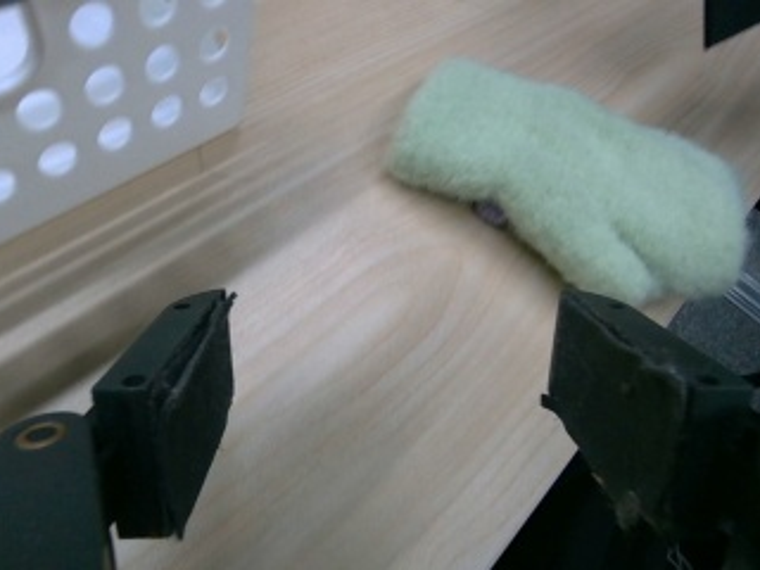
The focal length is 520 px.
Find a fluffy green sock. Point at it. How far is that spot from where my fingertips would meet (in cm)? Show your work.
Where the fingertips would meet: at (395, 319), depth: about 11.4 cm
Fluffy green sock: at (618, 198), depth: about 15.7 cm
Ahead = object depth - fingertip depth = 15.7 - 11.4 = 4.3 cm
Right of the fingertips: about 7.2 cm
Down from the fingertips: about -3.4 cm
Total distance = sqrt(ahead^2 + right^2 + down^2) = sqrt(4.3^2 + 7.2^2 + (-3.4)^2) = 9.0 cm
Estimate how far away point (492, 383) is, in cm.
14.2
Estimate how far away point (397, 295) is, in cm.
14.9
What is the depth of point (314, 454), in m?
0.122
